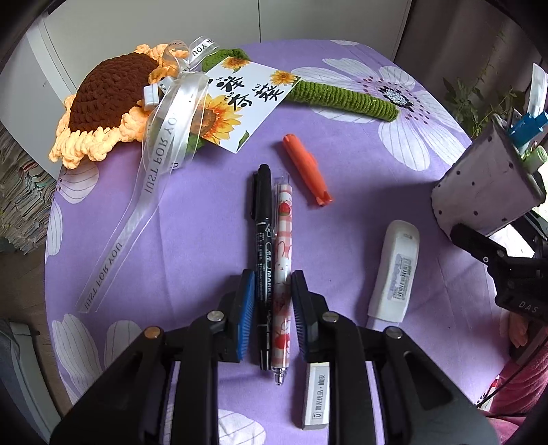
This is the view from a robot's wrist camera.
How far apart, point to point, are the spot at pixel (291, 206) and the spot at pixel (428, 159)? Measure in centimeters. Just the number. 16.2
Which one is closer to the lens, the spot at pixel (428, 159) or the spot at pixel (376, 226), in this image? spot at pixel (376, 226)
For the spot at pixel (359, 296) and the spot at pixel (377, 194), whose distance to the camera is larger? spot at pixel (377, 194)
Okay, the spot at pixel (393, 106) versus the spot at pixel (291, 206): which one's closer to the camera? spot at pixel (291, 206)
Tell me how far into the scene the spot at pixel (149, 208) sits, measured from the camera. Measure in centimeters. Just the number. 14.7
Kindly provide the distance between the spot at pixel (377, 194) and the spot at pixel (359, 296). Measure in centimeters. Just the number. 8.0
